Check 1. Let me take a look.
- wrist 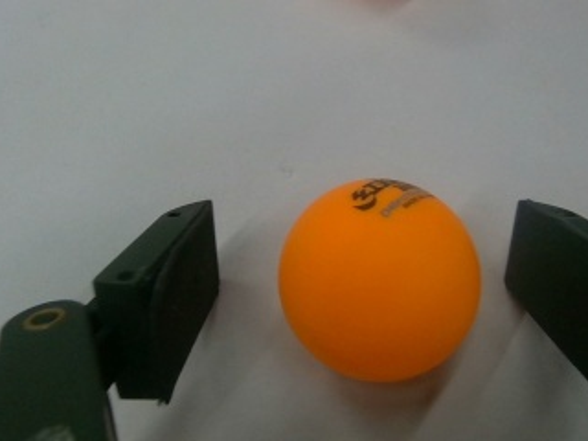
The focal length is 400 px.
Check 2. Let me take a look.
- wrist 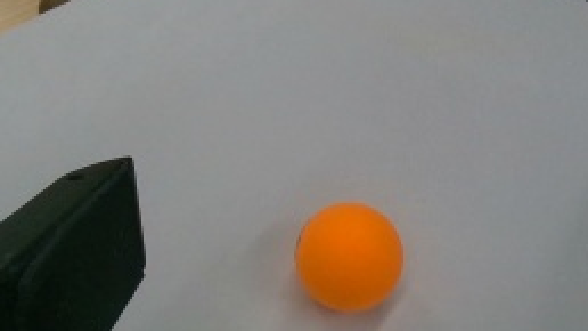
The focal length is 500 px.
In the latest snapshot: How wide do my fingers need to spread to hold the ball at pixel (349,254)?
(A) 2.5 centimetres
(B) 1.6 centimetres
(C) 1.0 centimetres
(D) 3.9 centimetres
D
